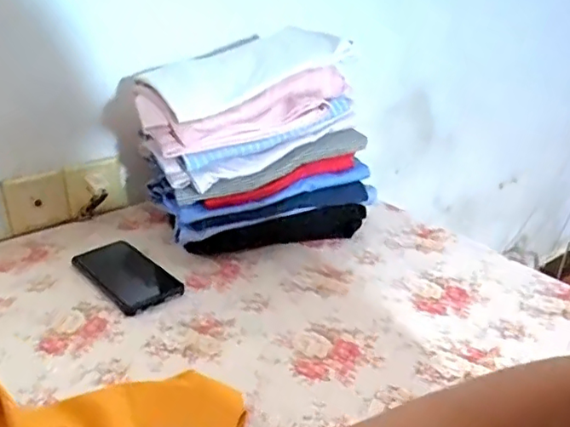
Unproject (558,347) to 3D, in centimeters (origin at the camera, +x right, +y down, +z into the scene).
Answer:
(29.1, 14.3, 60.0)

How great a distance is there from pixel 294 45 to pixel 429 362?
0.41 meters

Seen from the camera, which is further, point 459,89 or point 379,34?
point 459,89

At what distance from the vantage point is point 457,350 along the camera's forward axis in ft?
1.94

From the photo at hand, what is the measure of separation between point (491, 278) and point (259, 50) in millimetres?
411

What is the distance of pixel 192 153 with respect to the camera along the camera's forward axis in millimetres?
680

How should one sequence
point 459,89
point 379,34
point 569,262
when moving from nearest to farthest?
point 379,34, point 459,89, point 569,262

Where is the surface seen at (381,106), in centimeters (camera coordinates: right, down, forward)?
(21.8, -24.2, 127.5)

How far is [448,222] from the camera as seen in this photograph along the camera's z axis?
5.968 ft

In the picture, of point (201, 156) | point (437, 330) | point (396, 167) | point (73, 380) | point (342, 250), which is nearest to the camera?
point (73, 380)

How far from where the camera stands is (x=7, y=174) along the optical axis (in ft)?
2.75

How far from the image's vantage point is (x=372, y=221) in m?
0.84

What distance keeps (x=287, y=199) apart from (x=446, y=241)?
0.24m

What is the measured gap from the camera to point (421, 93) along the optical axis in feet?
3.76

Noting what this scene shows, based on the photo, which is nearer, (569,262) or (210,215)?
(210,215)

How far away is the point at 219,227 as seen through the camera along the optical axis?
0.72 meters

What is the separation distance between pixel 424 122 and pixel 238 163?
698 millimetres

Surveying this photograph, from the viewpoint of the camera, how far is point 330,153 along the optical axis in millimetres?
752

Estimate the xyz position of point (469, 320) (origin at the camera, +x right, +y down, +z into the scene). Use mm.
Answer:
(209, 122, 641)

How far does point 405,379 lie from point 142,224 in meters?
0.47

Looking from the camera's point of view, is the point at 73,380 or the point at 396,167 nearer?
the point at 73,380

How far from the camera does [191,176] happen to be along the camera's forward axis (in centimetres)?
69.4

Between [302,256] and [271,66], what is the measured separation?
9.87 inches
